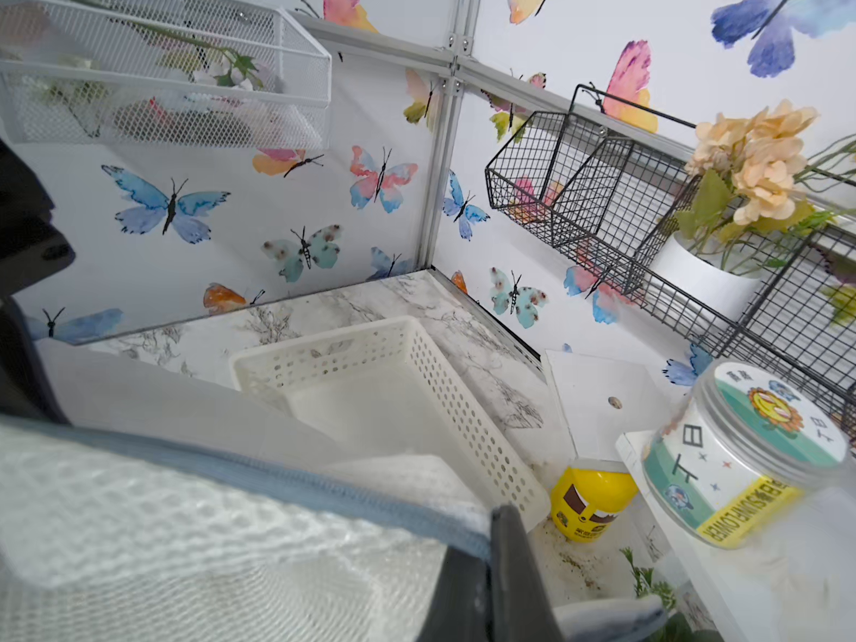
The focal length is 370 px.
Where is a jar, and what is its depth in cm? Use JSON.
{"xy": [748, 447], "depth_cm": 20.5}
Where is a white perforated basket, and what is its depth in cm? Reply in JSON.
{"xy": [118, 75], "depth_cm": 30.8}
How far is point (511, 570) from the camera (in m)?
0.071
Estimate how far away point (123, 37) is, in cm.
36.5
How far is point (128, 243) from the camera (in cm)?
52.8
